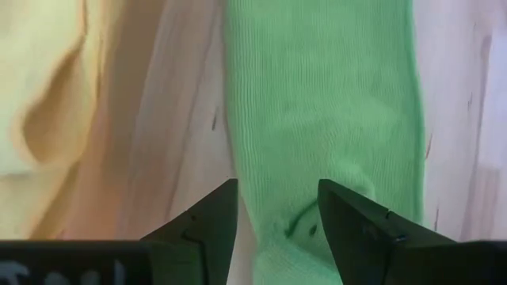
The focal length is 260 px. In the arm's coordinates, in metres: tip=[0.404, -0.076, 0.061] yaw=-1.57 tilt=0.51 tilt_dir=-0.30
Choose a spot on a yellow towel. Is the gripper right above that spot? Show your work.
Yellow towel: at (55, 31)
Going straight down, the gripper lands at: (253, 182)
Offset right in the picture ≈ -0.115 m
Offset up in the picture ≈ 0.082 m
Picture right, in the arm's axes = (cos(yaw), sin(yaw)) = (cos(-1.57), sin(-1.57)) = (0.001, -1.000)
Picture up, in the arm's axes = (-sin(yaw), cos(yaw)) = (1.000, 0.001)
Move = offset right × picture right + offset up × picture up = -0.115 × (0.001, -1.000) + 0.082 × (1.000, 0.001) = (0.082, 0.115) m
New position = tip + move = (0.404, -0.076) + (0.082, 0.115) = (0.486, 0.039) m
Distance to move = √(0.082² + 0.115²) = 0.141 m
Lined up (within 0.02 m)? 0.141 ≥ 0.02, so no
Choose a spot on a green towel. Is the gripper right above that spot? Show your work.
Green towel: at (325, 112)
Going straight down, the gripper lands at: (253, 182)
Offset right in the picture ≈ 0.053 m
Offset up in the picture ≈ 0.052 m
Picture right, in the arm's axes = (cos(yaw), sin(yaw)) = (cos(-1.57), sin(-1.57)) = (0.001, -1.000)
Picture up, in the arm's axes = (-sin(yaw), cos(yaw)) = (1.000, 0.001)
Move = offset right × picture right + offset up × picture up = 0.053 × (0.001, -1.000) + 0.052 × (1.000, 0.001) = (0.052, -0.053) m
New position = tip + move = (0.404, -0.076) + (0.052, -0.053) = (0.456, -0.129) m
Distance to move = √(0.052² + (-0.053)²) = 0.074 m
Lined up (within 0.02 m)? 0.074 ≥ 0.02, so no
